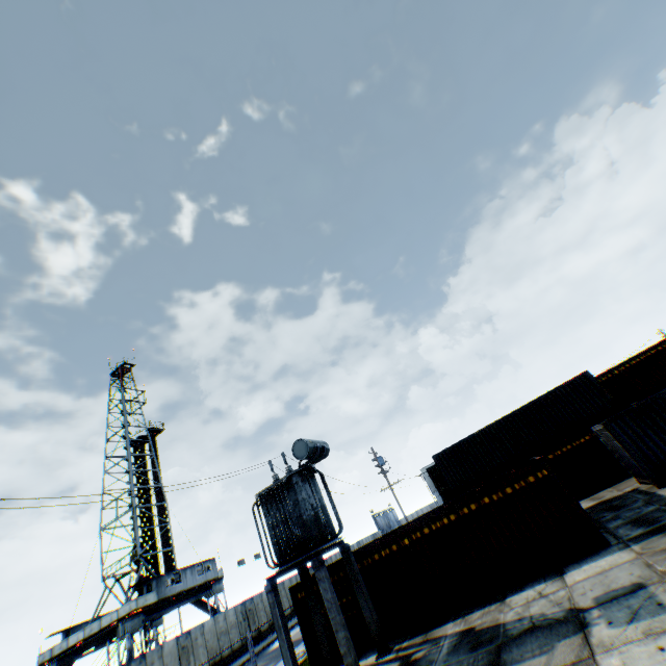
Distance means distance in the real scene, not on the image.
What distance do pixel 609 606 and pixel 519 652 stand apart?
7.36ft

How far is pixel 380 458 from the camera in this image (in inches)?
1241

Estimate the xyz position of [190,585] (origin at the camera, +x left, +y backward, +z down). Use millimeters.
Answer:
(13303, -31188, 23634)

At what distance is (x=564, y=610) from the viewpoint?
820 centimetres

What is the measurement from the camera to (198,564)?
108 ft

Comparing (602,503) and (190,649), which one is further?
(190,649)

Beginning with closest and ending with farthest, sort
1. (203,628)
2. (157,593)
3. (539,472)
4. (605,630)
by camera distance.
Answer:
(605,630) < (539,472) < (203,628) < (157,593)

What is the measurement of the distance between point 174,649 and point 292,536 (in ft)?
70.2

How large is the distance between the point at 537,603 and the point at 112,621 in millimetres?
33894

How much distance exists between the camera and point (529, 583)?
1104cm

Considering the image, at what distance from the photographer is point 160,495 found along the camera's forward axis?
130 feet

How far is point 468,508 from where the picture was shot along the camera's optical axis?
12.8 m

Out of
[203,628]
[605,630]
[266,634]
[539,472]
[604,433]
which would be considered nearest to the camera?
[605,630]

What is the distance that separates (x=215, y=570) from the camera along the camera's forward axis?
3406cm

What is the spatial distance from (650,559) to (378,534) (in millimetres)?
59300

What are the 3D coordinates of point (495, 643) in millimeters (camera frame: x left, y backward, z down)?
(-4069, -8320, 7761)

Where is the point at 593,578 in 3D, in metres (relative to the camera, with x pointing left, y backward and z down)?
(-7.10, -9.07, 6.68)

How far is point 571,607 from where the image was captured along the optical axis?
26.8 feet

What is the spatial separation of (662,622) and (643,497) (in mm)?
10333

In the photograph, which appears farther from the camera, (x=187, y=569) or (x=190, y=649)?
(x=187, y=569)

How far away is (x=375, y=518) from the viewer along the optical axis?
205 feet

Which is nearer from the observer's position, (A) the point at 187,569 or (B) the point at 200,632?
(B) the point at 200,632

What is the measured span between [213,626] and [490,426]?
27438 mm
